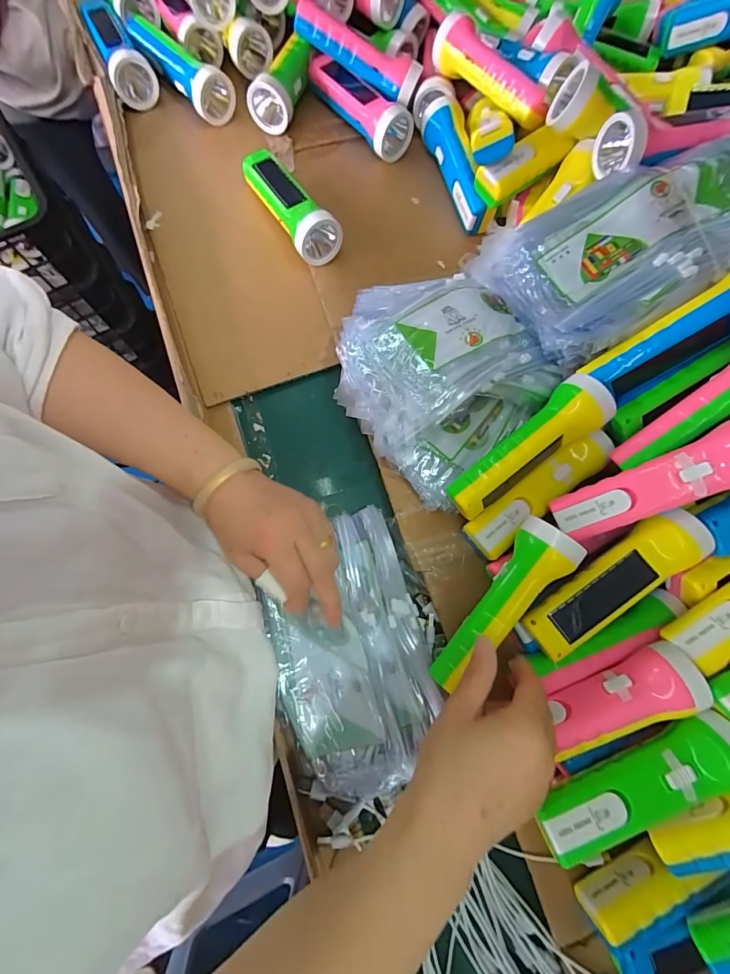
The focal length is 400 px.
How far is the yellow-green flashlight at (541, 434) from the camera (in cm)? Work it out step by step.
Endpoints: (448, 496), (606, 386)
Real size: about 17.6 cm
Size in the image = sqrt((606 - 448)^2 + (496 - 386)^2) = 193 px
Depth = focal length * real size / size in the image = 400 * 17.6 / 193 = 36.5 cm
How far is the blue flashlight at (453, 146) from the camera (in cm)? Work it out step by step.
Endpoints: (424, 80), (483, 231)
Real size: about 20.1 cm
Size in the image = sqrt((483 - 424)^2 + (231 - 80)^2) = 162 px
Depth = focal length * real size / size in the image = 400 * 20.1 / 162 = 49.6 cm
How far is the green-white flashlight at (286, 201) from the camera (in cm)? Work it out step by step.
Endpoints: (255, 151), (333, 260)
Real size: about 15.8 cm
Size in the image = sqrt((333 - 255)^2 + (260 - 151)^2) = 134 px
Depth = focal length * real size / size in the image = 400 * 15.8 / 134 = 47.2 cm
